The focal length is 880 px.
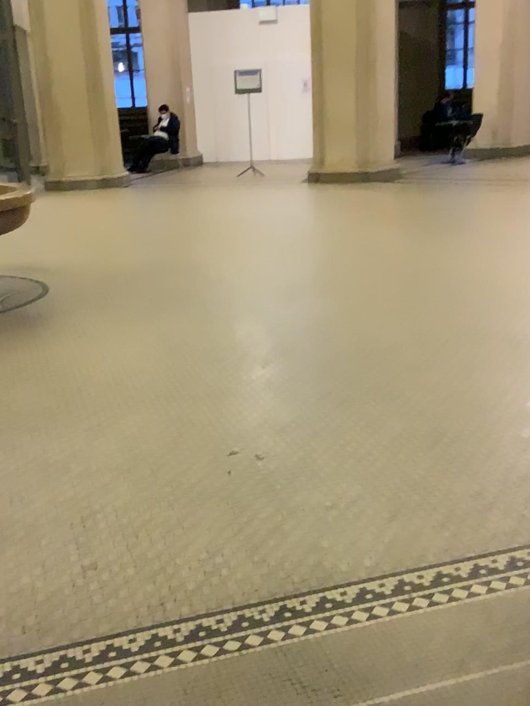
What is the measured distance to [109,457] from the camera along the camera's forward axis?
11.9ft

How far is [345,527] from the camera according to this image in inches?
116

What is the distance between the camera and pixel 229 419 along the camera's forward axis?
13.0ft

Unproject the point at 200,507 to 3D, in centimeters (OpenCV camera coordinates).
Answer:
(-23, 56, 315)

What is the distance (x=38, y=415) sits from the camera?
13.6 ft

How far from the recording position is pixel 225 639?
92.9 inches

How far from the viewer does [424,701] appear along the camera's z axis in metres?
2.08

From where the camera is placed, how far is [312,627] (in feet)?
7.88

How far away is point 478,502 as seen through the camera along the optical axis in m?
3.08

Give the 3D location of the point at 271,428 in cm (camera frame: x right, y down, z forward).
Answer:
(3, 33, 385)

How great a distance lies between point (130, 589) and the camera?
2628 millimetres

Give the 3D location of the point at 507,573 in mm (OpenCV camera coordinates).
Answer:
(722, 658, 2607)

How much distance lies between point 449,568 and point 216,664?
809mm
